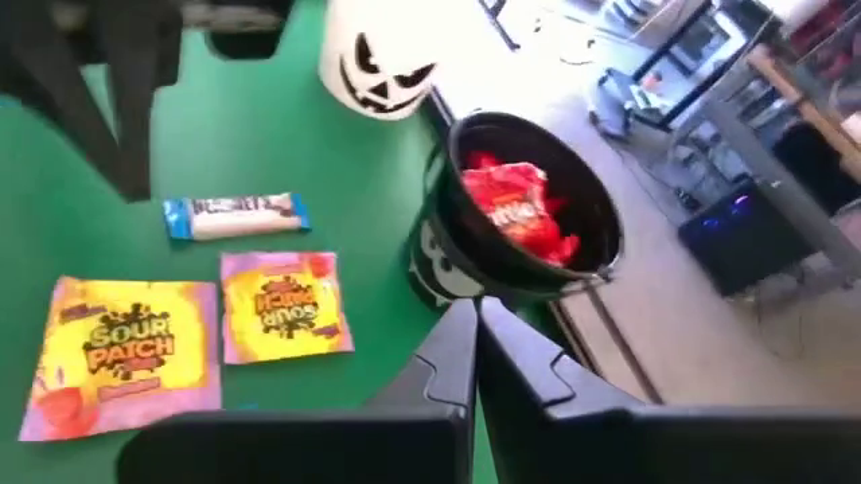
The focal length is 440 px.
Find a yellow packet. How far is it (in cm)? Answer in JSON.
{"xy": [285, 321], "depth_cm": 27.2}
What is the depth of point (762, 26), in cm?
252.8
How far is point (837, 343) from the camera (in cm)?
279.5
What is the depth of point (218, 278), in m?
0.277
